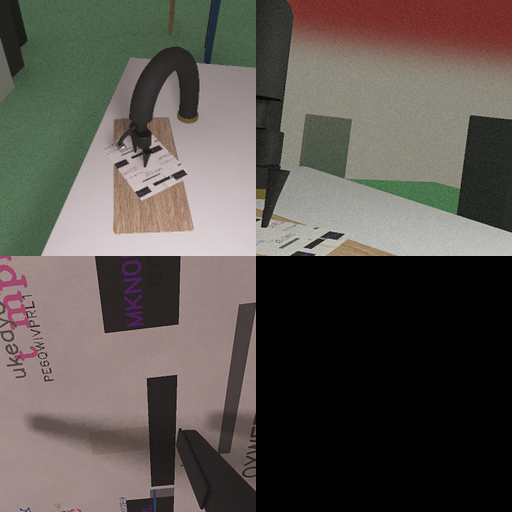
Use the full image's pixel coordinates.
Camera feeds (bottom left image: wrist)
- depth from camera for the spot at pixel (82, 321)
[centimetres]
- 8.3 cm
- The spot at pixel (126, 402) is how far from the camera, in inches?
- 4.0 in
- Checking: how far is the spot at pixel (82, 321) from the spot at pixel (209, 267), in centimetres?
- 4.7 cm
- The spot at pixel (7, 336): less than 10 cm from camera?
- Yes
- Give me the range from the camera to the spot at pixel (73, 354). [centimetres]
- 8.8 cm
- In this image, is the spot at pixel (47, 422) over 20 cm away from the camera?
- No
